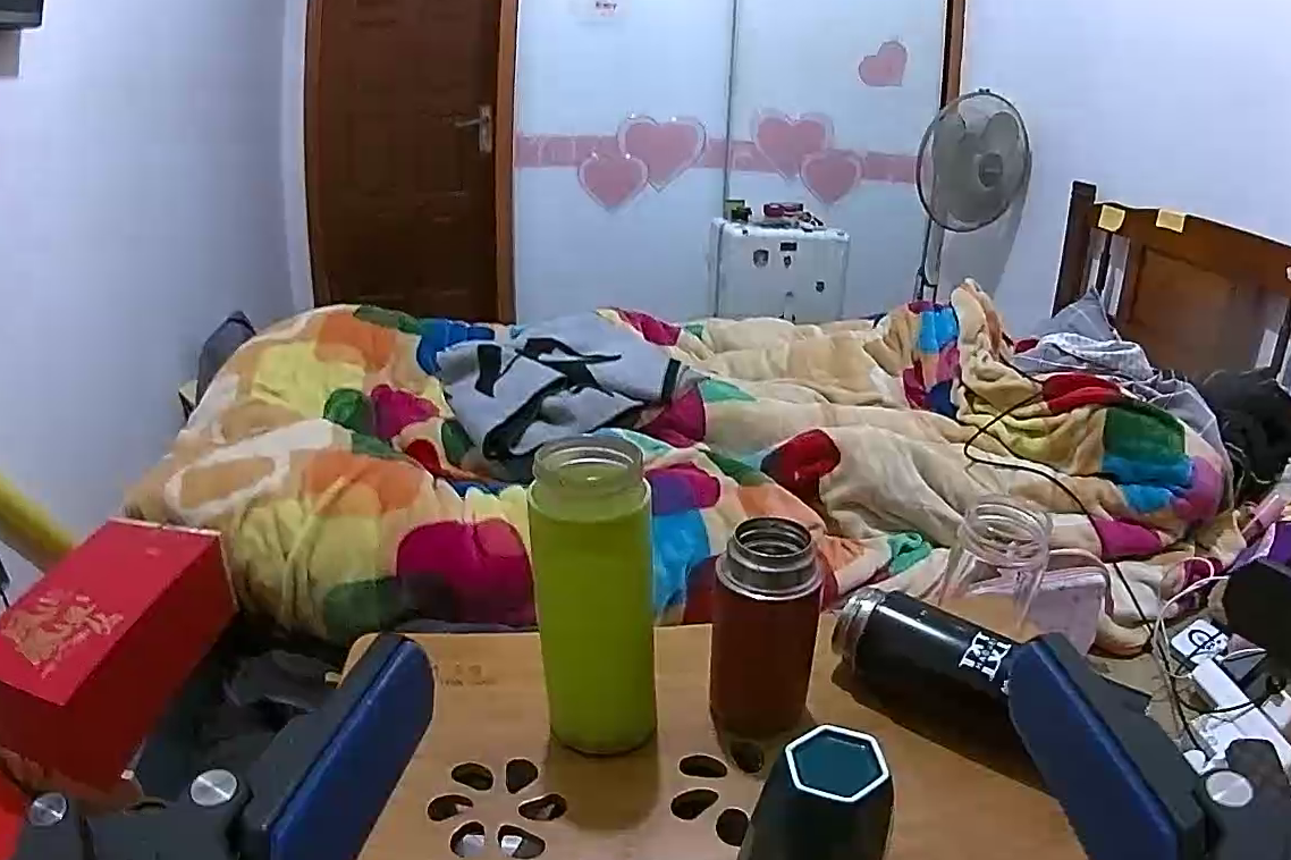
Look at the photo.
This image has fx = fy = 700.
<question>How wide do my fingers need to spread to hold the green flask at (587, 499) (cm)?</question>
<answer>about 6.0 centimetres</answer>
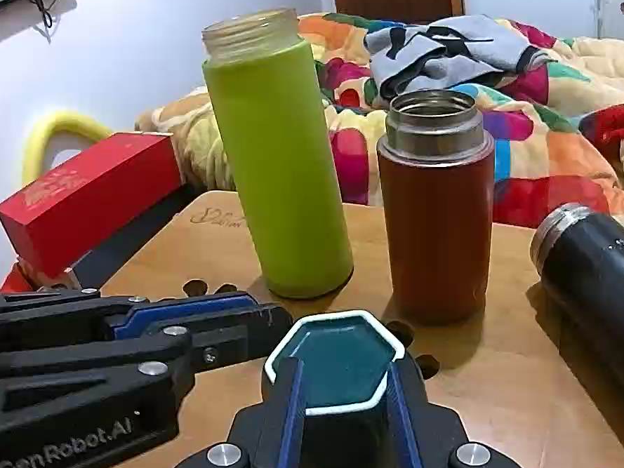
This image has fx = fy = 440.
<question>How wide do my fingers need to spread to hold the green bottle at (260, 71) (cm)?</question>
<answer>about 5.8 centimetres</answer>
